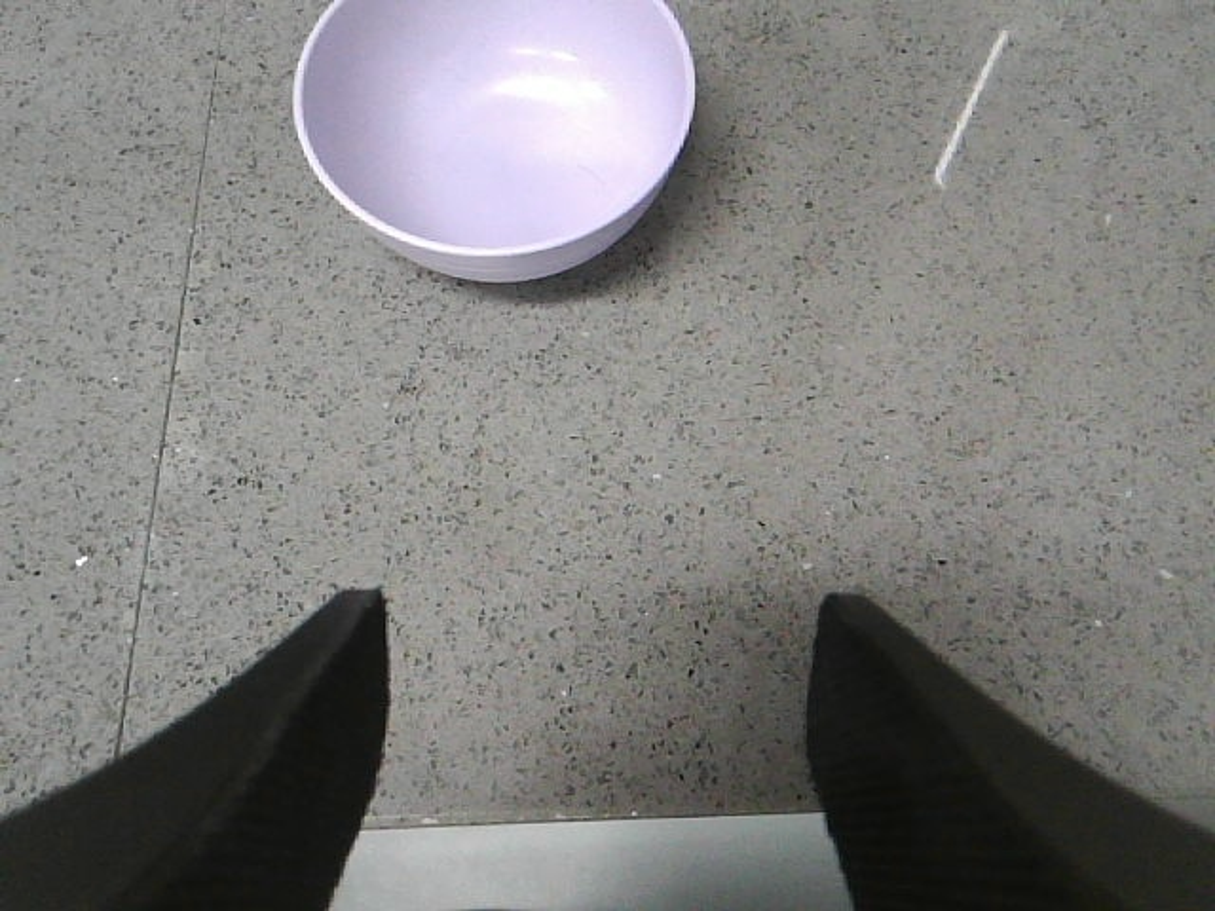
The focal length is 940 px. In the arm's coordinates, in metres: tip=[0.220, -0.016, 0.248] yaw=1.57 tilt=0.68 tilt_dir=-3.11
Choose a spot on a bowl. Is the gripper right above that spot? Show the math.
Bowl: pixel (496, 124)
Where the gripper would land: (605, 697)
Offset right in the image ≈ -0.046 m
Offset up in the image ≈ 0.213 m
Image right, in the arm's axes = (cos(yaw), sin(yaw)) = (cos(1.57), sin(1.57)) = (0.001, 1.000)
Image up, in the arm's axes = (-sin(yaw), cos(yaw)) = (-1.000, 0.001)
Move = offset right × image right + offset up × image up = -0.046 × (0.001, 1.000) + 0.213 × (-1.000, 0.001) = (-0.213, -0.046) m
Target = tip + move = (0.220, -0.016) + (-0.213, -0.046) = (0.007, -0.062) m
Distance to move = √((-0.213)² + (-0.046)²) = 0.218 m
Lined up (within 0.02 m)? 0.218 ≥ 0.02, so no
